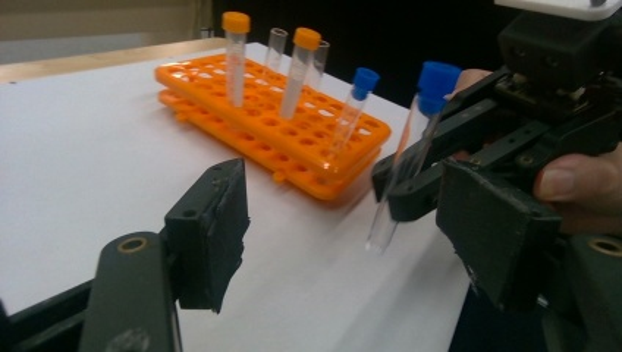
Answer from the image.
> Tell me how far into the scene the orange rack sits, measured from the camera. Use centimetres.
28.1
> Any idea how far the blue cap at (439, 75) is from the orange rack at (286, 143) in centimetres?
16.5
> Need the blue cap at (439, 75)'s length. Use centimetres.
2.3
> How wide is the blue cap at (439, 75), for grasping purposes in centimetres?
1.4
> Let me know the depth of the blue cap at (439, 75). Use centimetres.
13.5
